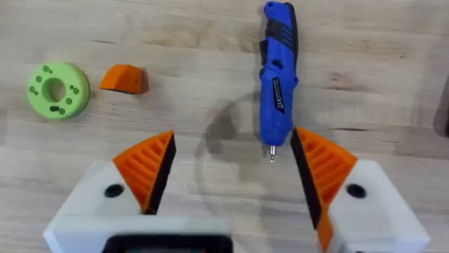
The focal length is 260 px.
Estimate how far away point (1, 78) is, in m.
0.417
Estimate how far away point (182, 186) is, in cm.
40.9
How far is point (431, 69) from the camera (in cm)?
38.6
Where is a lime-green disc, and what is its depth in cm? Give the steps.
Location: (55, 71)
Edge pixels: (27, 90), (89, 90)
Span in pixels = 89 − 27 = 62 px
Actual span ≈ 9.3 cm
Depth = focal length × actual span / span in pixels = 260 × 9.3 / 62 = 39.0 cm
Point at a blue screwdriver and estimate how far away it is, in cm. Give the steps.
Location: (278, 77)
Edge pixels: (261, 81), (297, 81)
Span in pixels = 297 − 261 = 36 px
Actual span ≈ 5.2 cm
Depth = focal length × actual span / span in pixels = 260 × 5.2 / 36 = 37.6 cm
